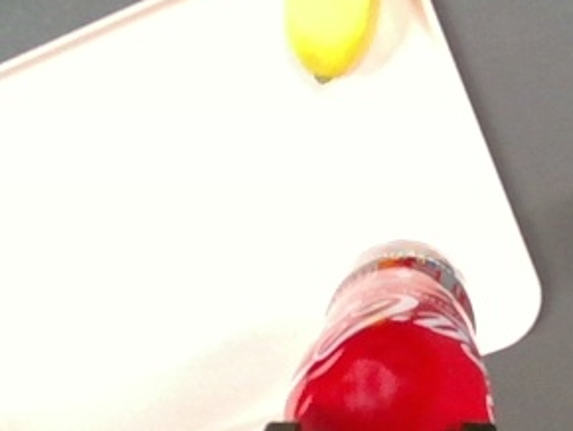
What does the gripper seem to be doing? It seems to be picking up or putting down the red drink container at the tray.
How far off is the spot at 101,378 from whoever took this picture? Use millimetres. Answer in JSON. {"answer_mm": 494}
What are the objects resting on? A white tray on a grey surface
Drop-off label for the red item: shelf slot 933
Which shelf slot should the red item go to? The red item should go to shelf slot 933.
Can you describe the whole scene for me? A pale tray with rounded corners sits on a dark grey surface. A yellow object that looks like a lemon lies near the top edge, partly out of view. A red item with white lettering, like a soda bottle or can, is at the bottom, close to the gripper.
